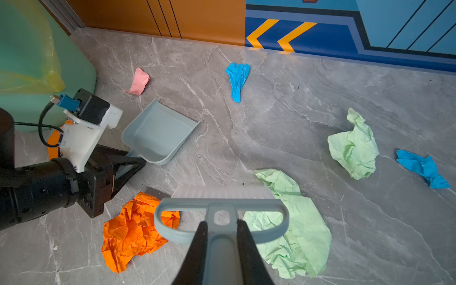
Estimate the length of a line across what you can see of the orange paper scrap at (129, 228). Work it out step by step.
Physical size ≈ 7.5 cm
Endpoints: (119, 214), (148, 253)
Apparent size = sqrt((148 - 119)^2 + (253 - 214)^2) = 49 px
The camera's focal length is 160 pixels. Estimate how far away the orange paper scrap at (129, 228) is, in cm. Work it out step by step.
Depth = focal length * physical size / apparent size = 160 * 7.5 / 49 = 24.5 cm
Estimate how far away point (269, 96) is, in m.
0.349
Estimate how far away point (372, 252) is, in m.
0.221
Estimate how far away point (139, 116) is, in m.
0.349
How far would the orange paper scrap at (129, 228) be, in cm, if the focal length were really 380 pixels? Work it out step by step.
Depth = focal length * physical size / apparent size = 380 * 7.5 / 49 = 58.2 cm
